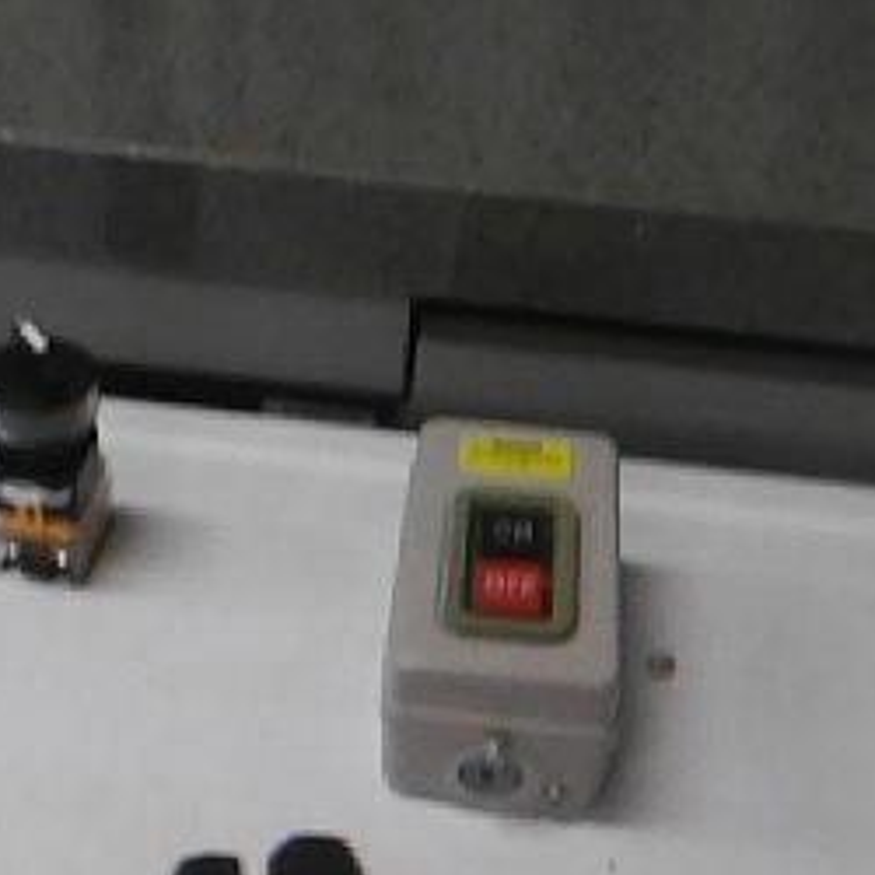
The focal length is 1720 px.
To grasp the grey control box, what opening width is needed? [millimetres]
56 mm
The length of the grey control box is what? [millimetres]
108 mm
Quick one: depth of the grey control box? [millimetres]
423 mm
